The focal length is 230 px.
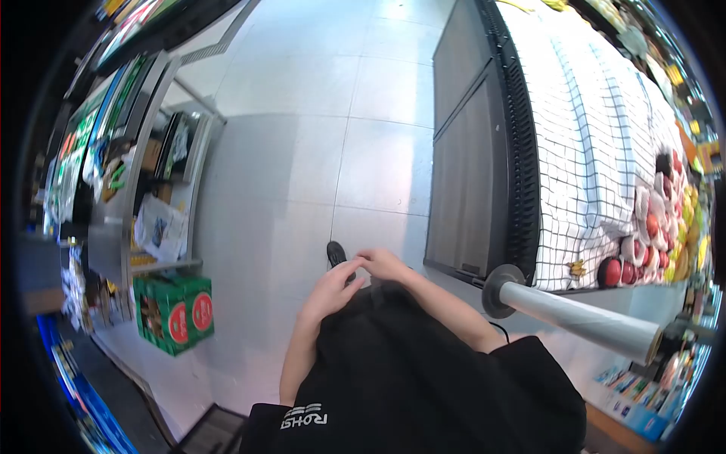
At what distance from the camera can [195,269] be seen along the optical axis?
3.917ft

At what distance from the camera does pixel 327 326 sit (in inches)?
15.21

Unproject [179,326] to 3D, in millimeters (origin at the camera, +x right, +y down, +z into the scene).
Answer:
(-1099, 540, 882)

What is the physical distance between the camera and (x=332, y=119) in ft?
4.511

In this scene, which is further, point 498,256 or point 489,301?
point 498,256

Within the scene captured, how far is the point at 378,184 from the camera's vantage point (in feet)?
4.529

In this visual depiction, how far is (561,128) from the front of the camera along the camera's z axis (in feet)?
1.534

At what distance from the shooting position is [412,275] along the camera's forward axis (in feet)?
1.491

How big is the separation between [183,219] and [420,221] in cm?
150.2

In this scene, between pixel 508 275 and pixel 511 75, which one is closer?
pixel 508 275

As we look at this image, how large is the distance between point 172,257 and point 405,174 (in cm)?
160.5

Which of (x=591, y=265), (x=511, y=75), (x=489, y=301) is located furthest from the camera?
(x=511, y=75)

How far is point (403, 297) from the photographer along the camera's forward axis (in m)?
0.463

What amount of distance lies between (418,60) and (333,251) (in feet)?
4.793

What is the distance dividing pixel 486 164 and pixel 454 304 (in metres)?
0.521

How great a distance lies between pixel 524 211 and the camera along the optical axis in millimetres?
526

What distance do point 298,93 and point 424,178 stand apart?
1.067 meters

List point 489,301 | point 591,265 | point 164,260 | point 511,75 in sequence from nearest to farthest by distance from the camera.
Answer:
point 489,301 → point 591,265 → point 511,75 → point 164,260

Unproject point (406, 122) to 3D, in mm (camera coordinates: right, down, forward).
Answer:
(213, -710, 1388)

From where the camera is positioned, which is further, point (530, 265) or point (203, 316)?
point (203, 316)

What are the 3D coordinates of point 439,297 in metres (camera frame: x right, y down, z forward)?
(0.121, 0.120, 0.403)

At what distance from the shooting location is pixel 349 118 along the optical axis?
1.370 m

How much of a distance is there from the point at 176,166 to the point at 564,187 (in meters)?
1.856
